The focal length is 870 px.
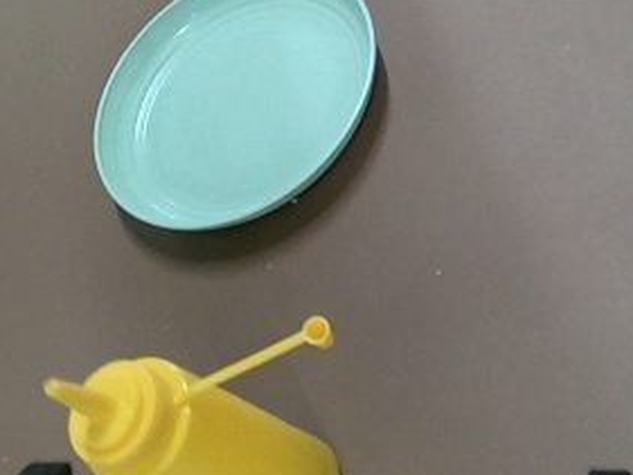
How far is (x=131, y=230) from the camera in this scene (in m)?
0.562

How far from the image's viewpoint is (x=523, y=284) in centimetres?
43.2

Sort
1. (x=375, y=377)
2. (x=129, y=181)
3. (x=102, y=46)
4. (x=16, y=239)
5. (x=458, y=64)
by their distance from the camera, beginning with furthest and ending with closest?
(x=102, y=46) → (x=16, y=239) → (x=129, y=181) → (x=458, y=64) → (x=375, y=377)

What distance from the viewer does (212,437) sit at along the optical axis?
340 mm

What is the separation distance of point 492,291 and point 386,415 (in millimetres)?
81

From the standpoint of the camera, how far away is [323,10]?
55.7 centimetres

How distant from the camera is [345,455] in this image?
437 millimetres

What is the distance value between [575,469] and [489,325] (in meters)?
0.080

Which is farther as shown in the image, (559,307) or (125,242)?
(125,242)

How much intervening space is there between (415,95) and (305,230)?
103 millimetres

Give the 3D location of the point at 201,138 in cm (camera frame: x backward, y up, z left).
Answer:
(-56.3, 6.4, 7.3)

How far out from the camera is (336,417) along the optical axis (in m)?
0.448

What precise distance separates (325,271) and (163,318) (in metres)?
0.104

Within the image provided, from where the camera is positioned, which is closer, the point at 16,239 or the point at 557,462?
the point at 557,462

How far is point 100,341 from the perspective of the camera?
536 mm

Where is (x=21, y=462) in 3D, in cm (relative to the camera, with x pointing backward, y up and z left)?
(-52.2, -12.7, 16.7)

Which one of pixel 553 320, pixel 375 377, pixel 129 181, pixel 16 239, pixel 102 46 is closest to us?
pixel 553 320

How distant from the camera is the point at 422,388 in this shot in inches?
17.06

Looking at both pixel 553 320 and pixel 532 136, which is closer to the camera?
pixel 553 320

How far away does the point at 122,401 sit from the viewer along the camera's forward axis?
0.321 metres

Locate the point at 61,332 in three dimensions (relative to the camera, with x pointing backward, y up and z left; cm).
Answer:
(-55.1, -5.7, 15.4)

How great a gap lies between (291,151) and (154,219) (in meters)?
0.090

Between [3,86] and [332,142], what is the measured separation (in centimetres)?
31.2
